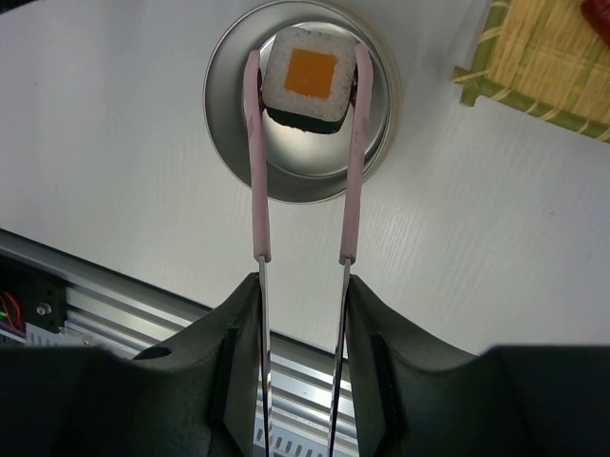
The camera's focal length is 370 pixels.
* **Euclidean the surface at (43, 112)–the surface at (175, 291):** 0.19 meters
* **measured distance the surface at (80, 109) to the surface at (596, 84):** 0.36 meters
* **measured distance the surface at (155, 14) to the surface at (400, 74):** 0.17 meters
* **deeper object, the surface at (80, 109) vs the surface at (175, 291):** the surface at (175, 291)
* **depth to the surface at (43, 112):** 0.31 meters
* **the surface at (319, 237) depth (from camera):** 0.29 meters
